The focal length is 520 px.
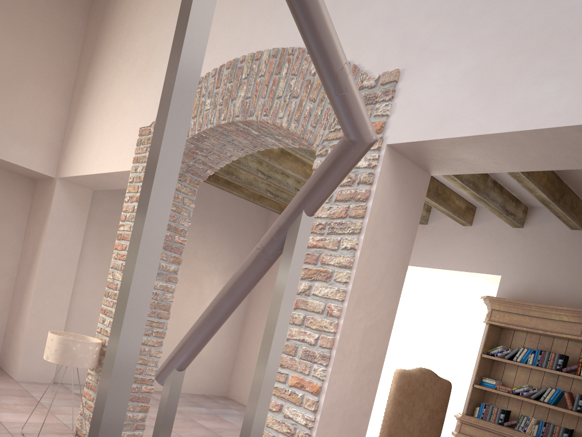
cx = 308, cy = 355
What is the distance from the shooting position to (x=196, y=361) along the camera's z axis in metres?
7.26

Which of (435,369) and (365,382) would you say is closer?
(365,382)

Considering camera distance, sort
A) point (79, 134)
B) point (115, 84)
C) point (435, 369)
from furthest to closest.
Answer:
point (435, 369) → point (79, 134) → point (115, 84)

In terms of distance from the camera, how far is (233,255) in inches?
287

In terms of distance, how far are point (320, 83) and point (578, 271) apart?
296cm

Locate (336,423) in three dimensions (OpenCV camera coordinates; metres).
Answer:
(0.14, 0.33, 2.52)

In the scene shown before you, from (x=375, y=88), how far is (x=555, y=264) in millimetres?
2920

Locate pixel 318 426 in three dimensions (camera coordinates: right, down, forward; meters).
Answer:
(0.05, 0.33, 2.43)

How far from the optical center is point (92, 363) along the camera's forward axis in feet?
13.1

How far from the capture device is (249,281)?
102 centimetres

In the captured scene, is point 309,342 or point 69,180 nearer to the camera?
point 309,342

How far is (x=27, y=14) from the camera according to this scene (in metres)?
5.08

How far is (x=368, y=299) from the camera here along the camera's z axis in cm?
249

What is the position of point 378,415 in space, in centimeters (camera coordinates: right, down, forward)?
(127, 108, 935)

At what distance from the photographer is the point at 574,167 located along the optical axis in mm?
2101

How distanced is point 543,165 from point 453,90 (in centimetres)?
49

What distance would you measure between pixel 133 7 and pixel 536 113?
427 centimetres

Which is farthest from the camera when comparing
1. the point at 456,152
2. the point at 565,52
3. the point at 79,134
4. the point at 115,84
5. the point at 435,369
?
the point at 435,369

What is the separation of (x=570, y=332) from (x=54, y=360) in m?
4.03

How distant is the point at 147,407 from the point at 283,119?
253 centimetres

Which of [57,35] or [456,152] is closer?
[456,152]

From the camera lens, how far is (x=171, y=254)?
4.14 meters

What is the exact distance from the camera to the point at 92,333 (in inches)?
243
